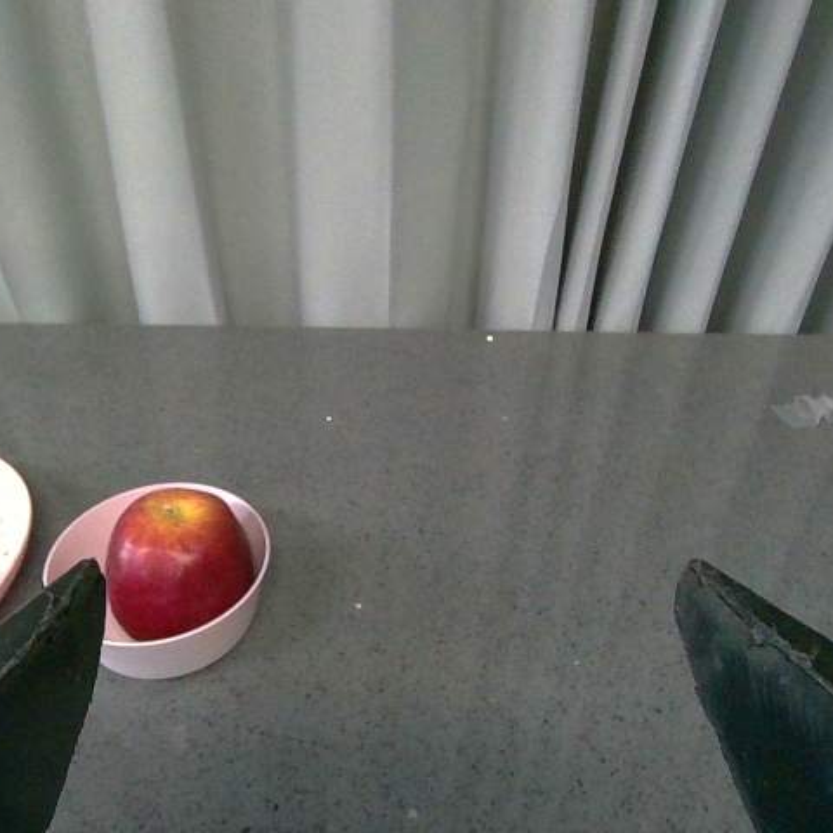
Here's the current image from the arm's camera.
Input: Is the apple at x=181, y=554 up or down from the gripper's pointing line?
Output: down
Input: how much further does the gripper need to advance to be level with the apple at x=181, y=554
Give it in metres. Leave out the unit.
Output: 0.19
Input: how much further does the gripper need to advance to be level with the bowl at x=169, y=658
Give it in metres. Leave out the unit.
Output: 0.17
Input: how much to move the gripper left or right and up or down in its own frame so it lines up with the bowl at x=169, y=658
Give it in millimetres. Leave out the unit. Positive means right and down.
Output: -92, 208
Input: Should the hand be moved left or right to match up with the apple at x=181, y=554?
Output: left
